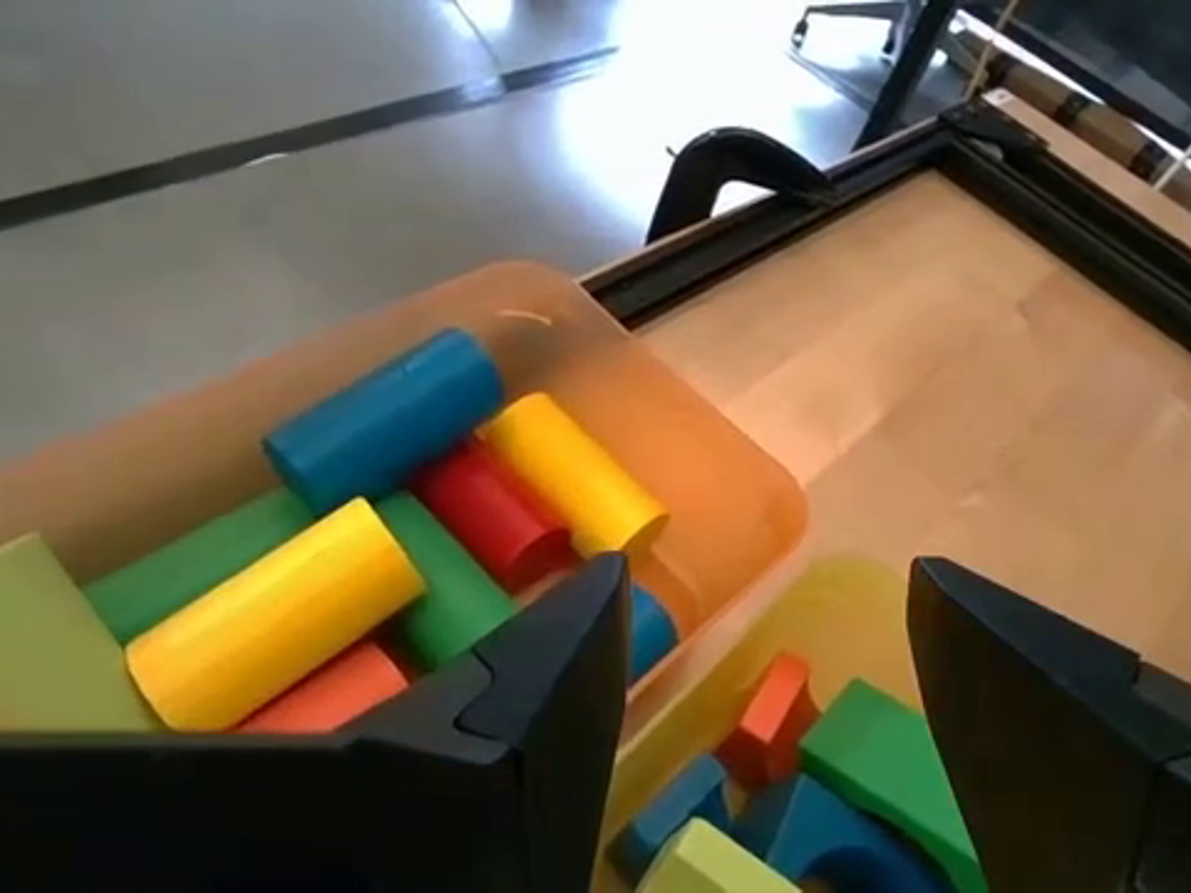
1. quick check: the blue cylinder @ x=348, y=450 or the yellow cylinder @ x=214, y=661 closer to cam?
the yellow cylinder
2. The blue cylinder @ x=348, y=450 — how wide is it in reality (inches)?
about 1.1 in
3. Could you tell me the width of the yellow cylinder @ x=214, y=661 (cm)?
about 2.8 cm
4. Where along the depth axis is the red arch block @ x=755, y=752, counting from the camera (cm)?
about 21.7 cm
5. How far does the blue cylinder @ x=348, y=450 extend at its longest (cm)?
about 6.4 cm
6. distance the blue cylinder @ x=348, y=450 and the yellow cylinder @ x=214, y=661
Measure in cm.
about 6.0 cm
